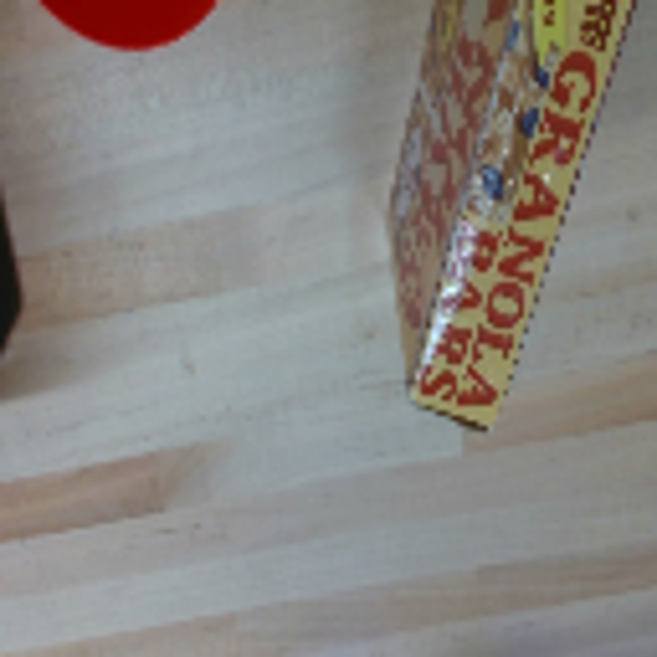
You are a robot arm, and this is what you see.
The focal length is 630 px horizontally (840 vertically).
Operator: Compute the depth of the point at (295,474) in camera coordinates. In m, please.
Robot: Looks like 0.404 m.
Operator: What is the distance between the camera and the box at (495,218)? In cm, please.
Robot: Maybe 22.3 cm.
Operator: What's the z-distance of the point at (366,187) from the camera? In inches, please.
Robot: I'd say 13.3 in.
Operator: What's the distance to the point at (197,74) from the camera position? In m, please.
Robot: Somewhere near 0.314 m.
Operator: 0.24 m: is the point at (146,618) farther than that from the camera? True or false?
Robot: true
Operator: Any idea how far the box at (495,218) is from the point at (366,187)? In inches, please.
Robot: roughly 4.9 in
